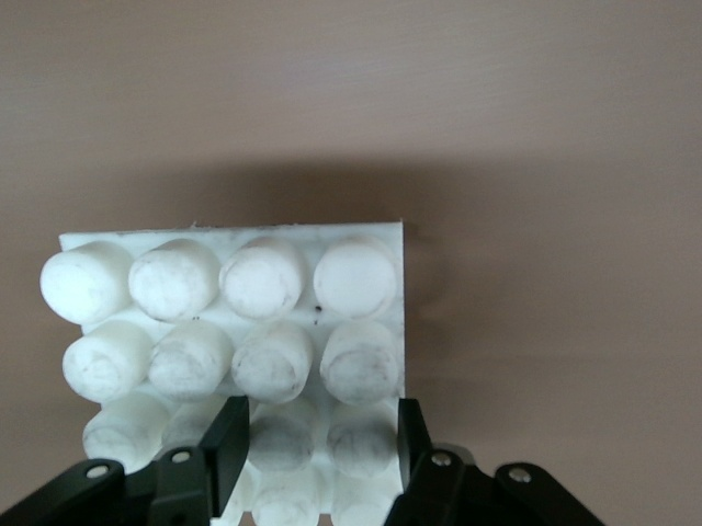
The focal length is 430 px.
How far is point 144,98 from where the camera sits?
15.0 cm

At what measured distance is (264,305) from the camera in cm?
13.0

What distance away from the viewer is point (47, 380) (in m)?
0.185

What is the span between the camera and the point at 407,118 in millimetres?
146

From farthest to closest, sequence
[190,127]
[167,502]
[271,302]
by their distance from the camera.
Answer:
[190,127]
[271,302]
[167,502]

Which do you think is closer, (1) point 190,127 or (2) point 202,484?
(2) point 202,484

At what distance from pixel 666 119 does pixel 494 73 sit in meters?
0.060

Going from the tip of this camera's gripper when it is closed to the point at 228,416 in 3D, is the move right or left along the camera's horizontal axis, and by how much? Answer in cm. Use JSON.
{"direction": "left", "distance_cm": 3.0}

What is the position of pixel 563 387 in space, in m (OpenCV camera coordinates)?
(0.085, 0.050, 0.171)

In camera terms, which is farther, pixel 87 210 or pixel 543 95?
pixel 87 210

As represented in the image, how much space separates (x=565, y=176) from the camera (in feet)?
0.487

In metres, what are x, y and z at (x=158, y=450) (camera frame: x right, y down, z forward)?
(-0.067, 0.064, 0.145)

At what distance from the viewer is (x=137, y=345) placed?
148mm

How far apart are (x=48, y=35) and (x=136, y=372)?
4.75 inches

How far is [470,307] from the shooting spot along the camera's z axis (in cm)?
16.3

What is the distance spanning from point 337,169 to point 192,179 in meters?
0.054

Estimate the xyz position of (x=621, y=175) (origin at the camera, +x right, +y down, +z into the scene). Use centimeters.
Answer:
(9.4, -3.1, 14.7)

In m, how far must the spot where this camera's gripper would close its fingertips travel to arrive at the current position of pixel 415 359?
0.042

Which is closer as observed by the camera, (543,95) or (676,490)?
(543,95)

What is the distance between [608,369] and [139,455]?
6.95 inches

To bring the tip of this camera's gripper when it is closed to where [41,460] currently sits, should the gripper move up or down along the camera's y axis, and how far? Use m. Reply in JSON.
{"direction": "down", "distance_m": 0.032}

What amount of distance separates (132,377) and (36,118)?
0.101 metres

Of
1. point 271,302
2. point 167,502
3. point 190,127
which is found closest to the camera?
point 167,502

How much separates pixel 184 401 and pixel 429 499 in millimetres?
92

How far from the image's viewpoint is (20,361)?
18.3 centimetres

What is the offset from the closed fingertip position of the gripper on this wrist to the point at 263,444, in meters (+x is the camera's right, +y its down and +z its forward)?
(-0.019, 0.000, -0.023)

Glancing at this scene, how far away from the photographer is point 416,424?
133 millimetres
